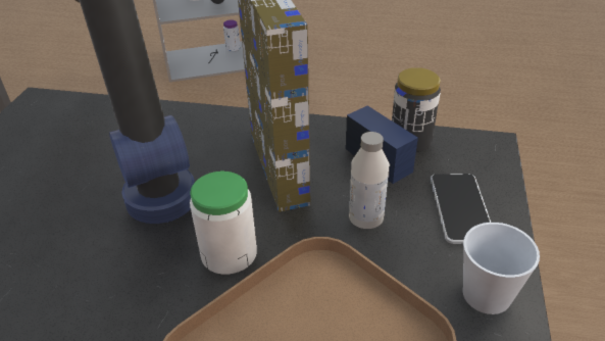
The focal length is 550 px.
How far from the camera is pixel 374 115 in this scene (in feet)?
3.073

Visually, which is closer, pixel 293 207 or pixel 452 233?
pixel 452 233

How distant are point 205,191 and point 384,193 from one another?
258 millimetres

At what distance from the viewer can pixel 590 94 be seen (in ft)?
7.910

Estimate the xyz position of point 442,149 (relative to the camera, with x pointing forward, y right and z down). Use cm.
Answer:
(98.0, 24.9, -3.7)

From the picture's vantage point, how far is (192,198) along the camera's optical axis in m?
0.706

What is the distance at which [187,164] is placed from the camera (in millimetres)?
826

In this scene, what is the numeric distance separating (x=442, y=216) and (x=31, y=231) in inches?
24.48

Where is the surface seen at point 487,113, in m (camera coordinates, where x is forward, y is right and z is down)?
(2.310, 0.777, -0.238)

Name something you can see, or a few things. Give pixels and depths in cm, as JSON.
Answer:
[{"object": "box", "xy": [276, 84], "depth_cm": 72.2}, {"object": "bottle", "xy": [368, 183], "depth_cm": 77.6}, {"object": "jar", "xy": [223, 222], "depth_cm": 70.2}, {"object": "cup", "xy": [497, 257], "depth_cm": 73.4}]

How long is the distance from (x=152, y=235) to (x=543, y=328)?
0.557 m

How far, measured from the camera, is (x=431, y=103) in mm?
908

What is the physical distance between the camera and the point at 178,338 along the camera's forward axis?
2.246ft

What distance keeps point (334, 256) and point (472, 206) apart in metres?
0.239

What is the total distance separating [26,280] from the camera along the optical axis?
2.538 feet

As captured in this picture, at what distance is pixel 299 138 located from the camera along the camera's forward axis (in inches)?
30.97
